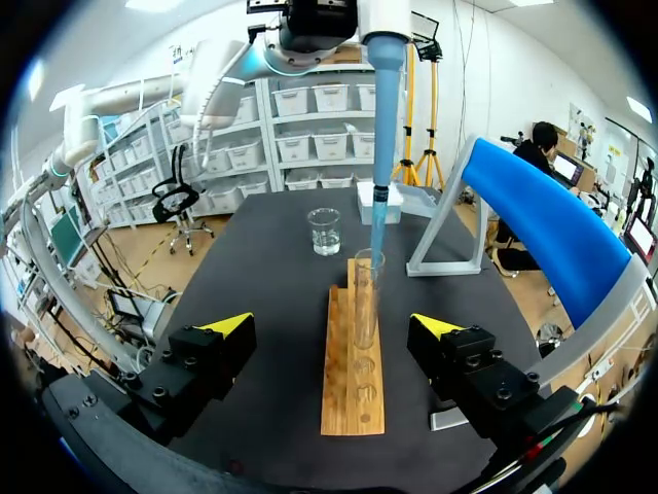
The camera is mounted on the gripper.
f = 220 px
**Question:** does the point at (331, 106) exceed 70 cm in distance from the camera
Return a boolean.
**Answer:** true

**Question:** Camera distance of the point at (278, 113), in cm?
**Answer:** 163.4 cm

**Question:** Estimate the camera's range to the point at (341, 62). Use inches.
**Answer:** 52.9 in

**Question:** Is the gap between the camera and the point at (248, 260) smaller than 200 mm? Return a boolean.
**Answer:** false

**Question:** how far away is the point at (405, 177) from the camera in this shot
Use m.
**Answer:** 1.751 m

